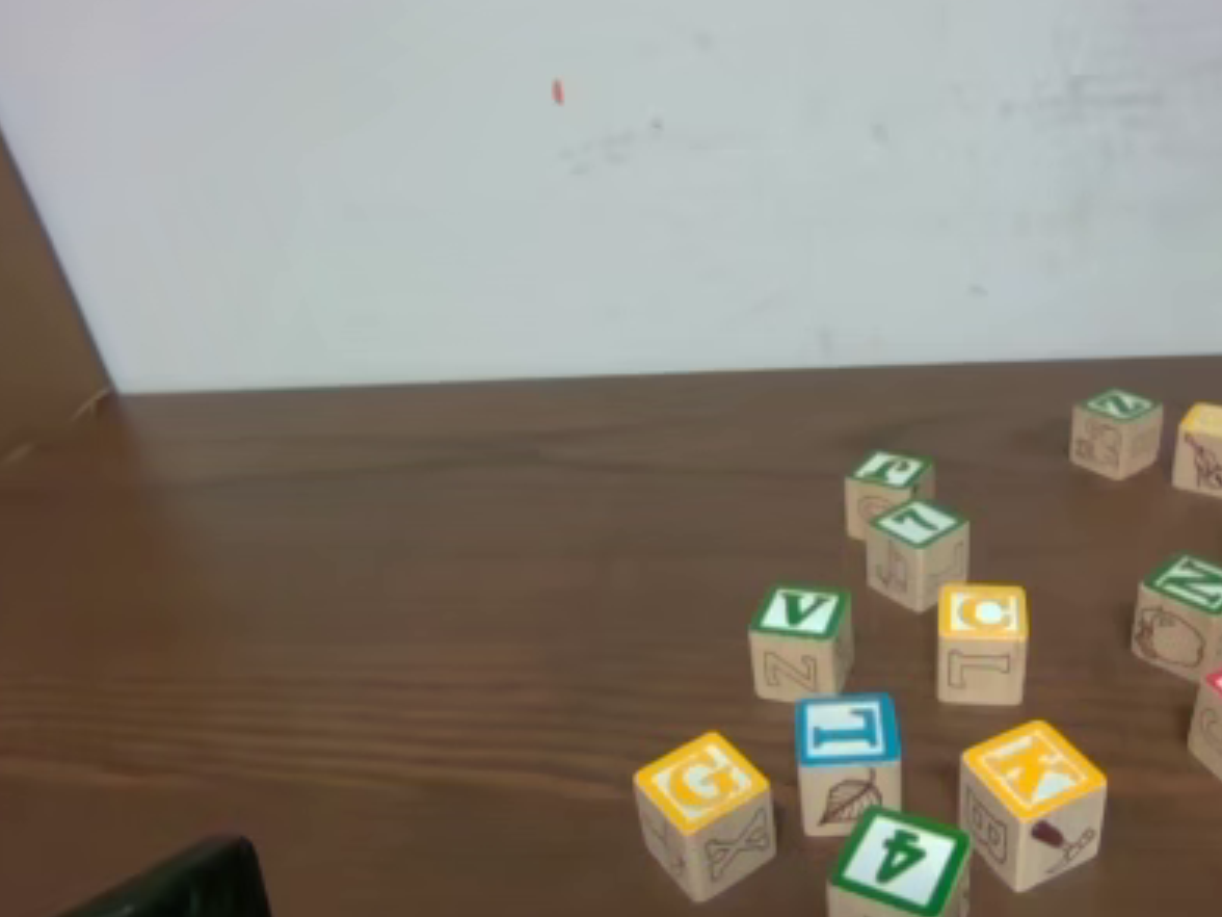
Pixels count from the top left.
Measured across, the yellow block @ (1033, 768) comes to 2.7 centimeters.
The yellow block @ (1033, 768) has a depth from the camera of 28.5 centimeters.
